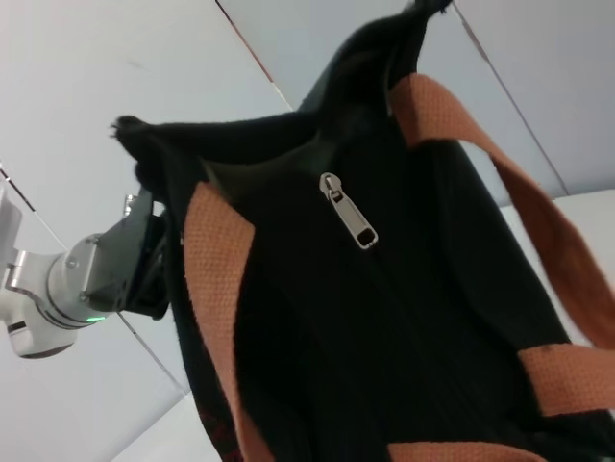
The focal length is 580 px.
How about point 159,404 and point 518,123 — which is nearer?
point 518,123

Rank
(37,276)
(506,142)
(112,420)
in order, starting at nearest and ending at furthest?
(37,276), (506,142), (112,420)

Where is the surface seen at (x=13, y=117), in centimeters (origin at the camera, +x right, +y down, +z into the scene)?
(-39.0, -14.9, 76.4)

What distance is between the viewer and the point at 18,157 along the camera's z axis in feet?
2.51

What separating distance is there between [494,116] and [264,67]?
0.40 metres

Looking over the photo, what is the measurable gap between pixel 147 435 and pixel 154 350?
0.11 metres

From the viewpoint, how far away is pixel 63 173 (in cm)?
78.7

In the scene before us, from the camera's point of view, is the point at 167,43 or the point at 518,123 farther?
the point at 167,43

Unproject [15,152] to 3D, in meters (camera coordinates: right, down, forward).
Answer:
(-0.387, -0.103, 0.764)

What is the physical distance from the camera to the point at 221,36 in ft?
2.91

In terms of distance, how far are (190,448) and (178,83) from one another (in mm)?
503

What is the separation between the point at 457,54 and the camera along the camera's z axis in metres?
0.64

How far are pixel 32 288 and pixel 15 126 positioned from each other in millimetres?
488

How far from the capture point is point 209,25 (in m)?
0.88

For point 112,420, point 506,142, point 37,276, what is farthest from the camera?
point 112,420

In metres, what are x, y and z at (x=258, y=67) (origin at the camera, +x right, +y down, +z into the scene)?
(-0.087, -0.256, 0.909)

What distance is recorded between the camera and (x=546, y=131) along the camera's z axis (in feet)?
2.03

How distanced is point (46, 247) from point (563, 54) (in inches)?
25.88

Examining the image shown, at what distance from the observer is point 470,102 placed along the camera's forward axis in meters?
0.67

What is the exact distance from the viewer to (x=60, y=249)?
0.78m

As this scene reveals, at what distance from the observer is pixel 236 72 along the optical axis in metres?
0.90

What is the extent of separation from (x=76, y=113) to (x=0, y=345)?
0.32 metres

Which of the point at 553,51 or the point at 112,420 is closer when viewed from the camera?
the point at 553,51
